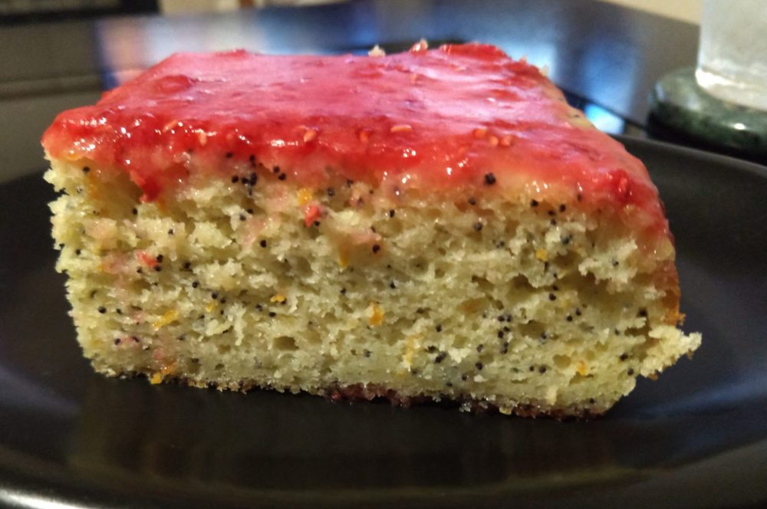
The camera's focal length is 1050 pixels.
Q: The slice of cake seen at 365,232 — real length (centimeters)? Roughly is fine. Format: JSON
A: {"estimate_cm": 8}
